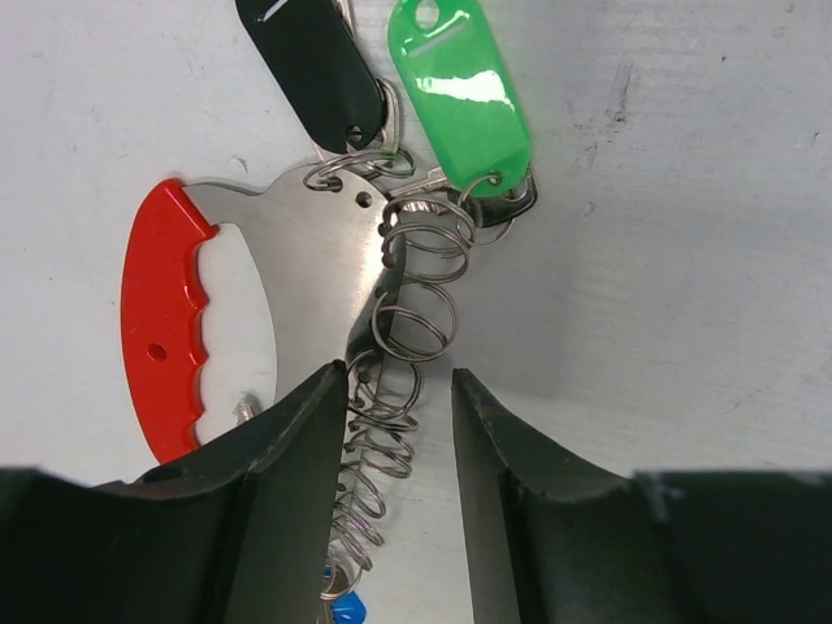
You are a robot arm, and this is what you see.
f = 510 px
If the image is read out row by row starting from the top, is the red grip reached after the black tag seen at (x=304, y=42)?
yes
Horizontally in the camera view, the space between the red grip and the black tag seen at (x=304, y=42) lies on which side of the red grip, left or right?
right
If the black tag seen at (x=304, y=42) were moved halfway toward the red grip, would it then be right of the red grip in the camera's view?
yes
